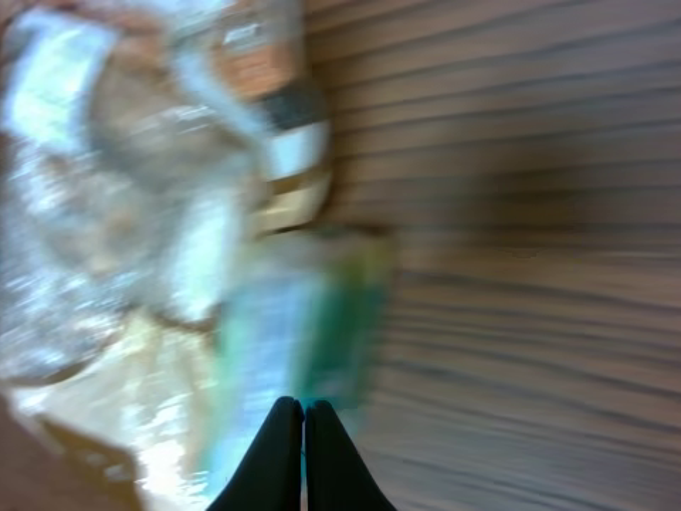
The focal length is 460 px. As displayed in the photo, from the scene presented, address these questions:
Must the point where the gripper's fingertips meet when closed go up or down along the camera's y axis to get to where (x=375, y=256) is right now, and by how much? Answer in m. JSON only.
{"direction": "up", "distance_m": 0.034}

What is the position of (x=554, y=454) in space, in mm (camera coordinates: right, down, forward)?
(62, 58, 139)

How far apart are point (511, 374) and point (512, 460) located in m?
0.028

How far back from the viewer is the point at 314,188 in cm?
13.5

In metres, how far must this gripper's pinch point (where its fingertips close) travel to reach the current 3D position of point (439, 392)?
0.066

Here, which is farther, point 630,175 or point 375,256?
point 375,256

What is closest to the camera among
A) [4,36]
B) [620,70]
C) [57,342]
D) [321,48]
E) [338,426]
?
[338,426]

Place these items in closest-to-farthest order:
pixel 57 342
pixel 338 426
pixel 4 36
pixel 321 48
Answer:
pixel 338 426
pixel 321 48
pixel 57 342
pixel 4 36

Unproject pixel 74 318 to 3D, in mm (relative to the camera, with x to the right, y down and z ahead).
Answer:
(-98, 23, 163)

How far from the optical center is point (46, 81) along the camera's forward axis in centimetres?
13.5

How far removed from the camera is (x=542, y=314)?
13.3cm

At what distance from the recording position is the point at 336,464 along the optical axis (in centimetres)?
6.5

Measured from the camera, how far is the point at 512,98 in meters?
0.127

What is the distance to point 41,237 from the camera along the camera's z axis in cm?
15.3

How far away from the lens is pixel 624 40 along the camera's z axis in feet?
0.381

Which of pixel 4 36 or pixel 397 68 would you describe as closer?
pixel 397 68

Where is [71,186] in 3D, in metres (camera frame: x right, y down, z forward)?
(-0.090, -0.023, 0.147)

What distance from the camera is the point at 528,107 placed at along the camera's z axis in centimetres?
12.6

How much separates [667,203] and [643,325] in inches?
1.26

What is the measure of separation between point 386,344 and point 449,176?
0.056 metres

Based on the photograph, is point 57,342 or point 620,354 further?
point 57,342

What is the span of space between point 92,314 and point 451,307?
0.413ft

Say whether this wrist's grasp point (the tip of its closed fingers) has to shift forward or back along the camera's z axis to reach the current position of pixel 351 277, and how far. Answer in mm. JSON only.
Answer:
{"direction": "forward", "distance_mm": 48}

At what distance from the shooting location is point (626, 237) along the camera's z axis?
12.3 centimetres

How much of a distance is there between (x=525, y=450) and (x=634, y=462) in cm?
2.7

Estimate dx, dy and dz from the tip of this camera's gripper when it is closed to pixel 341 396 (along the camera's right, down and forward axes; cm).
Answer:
(0.7, 1.2, 5.7)

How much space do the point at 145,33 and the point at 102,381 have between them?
0.119m
